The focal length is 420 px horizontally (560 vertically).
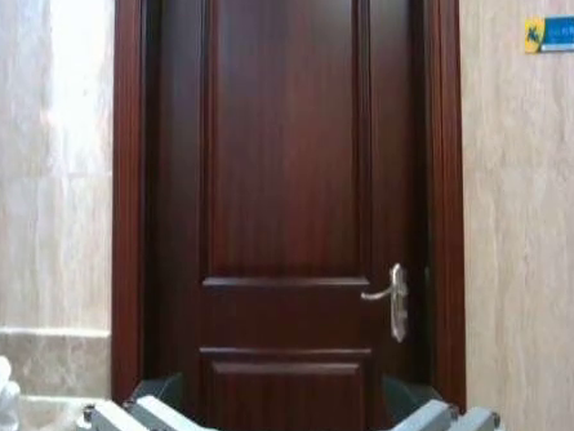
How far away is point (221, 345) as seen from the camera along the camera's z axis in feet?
3.543

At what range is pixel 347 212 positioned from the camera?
110.7cm

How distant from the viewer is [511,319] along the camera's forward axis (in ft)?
3.208

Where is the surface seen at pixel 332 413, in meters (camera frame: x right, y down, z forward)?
(0.112, 0.379, 1.065)

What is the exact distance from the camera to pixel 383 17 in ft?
3.753

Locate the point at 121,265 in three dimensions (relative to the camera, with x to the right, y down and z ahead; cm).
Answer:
(-39.6, 8.9, 97.8)

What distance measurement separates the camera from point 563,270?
985mm

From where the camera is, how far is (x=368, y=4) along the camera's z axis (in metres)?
1.148

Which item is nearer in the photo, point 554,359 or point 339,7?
point 554,359

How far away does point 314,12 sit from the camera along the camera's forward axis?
1.151m

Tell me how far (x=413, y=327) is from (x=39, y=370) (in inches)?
36.34

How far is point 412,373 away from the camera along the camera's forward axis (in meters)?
1.070

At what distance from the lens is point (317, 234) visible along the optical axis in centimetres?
110.4

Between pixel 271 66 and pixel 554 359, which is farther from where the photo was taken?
pixel 271 66

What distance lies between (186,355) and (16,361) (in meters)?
0.408

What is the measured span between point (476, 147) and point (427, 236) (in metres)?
0.188

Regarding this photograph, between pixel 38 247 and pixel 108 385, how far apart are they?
0.316 metres

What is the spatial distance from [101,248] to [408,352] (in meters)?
0.791

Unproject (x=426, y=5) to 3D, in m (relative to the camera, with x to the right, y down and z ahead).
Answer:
(0.335, -0.382, 1.069)

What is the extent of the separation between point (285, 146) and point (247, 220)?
0.583 ft
